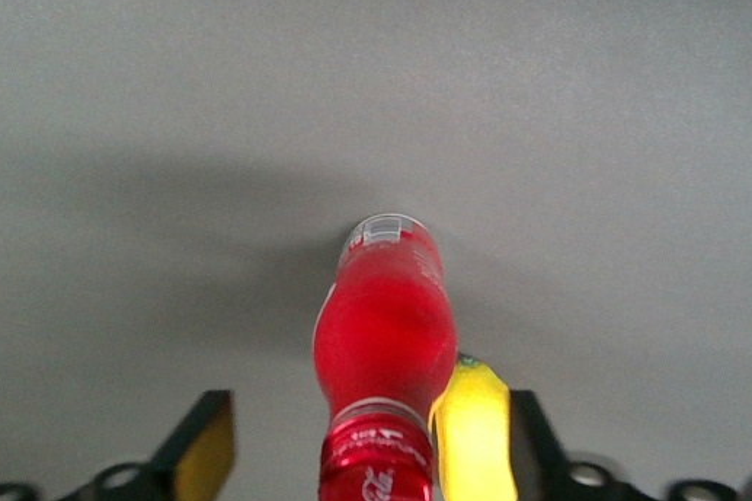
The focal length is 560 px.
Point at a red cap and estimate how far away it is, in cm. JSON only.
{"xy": [377, 456], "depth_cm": 11.8}
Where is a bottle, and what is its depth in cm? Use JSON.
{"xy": [386, 328], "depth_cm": 16.2}
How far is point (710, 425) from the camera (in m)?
0.321
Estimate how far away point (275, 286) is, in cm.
29.7
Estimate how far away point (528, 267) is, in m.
0.297
